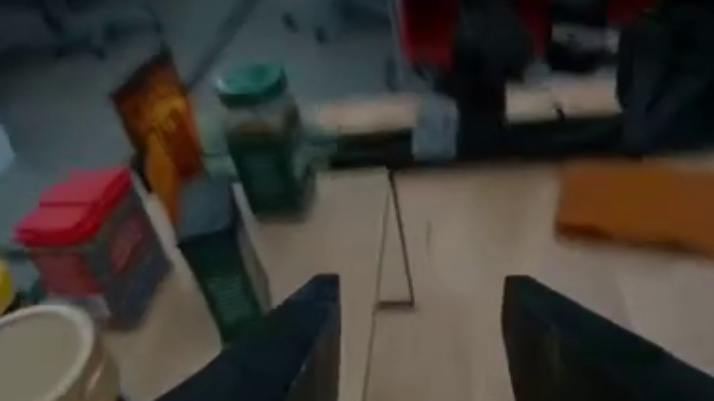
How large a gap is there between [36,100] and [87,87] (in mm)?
251

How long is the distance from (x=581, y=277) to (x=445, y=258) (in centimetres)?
12.5

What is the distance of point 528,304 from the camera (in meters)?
0.096

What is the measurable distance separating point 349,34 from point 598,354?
9.193ft

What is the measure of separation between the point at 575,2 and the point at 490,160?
329mm

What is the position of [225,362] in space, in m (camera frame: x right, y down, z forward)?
(-0.015, 0.019, 0.072)

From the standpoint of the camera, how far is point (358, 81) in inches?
94.14

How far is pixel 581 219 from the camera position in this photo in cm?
58.0

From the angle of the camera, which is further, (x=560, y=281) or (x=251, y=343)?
(x=560, y=281)

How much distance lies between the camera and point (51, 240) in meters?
0.327

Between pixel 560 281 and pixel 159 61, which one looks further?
pixel 560 281

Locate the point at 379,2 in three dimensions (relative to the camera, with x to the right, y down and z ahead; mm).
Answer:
(106, -920, 2832)

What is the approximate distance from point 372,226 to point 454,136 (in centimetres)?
33.7

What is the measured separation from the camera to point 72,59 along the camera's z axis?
3419 millimetres

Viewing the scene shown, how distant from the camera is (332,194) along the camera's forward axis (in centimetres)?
44.2

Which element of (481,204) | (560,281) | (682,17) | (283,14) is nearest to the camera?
(682,17)

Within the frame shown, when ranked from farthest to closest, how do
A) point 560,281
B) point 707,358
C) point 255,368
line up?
point 560,281, point 707,358, point 255,368

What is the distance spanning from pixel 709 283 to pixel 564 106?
0.976ft

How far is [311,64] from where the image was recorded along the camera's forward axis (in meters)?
2.579

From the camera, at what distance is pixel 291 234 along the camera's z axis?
1.359 ft

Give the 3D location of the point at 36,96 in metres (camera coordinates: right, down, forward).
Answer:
(-1.598, -0.518, 3.076)

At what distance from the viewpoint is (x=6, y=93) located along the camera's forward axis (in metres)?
3.200

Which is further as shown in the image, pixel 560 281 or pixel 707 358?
pixel 560 281
